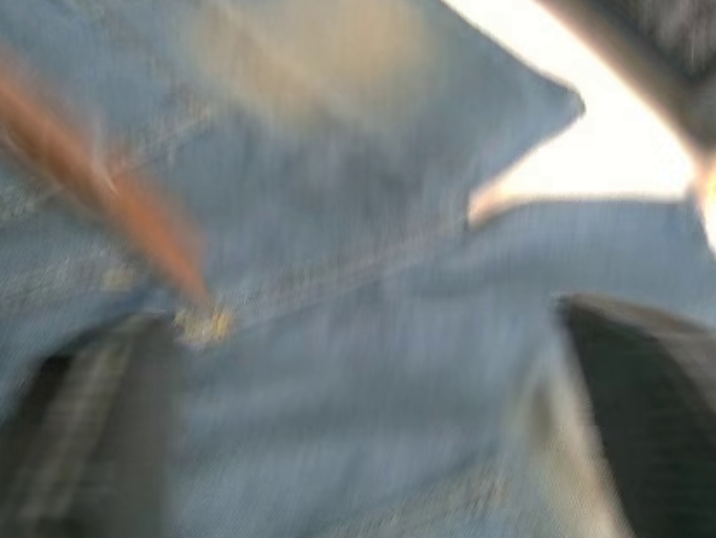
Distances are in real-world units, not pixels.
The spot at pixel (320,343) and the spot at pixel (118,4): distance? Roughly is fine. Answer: 20 centimeters
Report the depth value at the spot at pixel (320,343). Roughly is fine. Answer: 25 centimeters
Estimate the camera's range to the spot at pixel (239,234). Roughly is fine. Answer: 26 centimeters
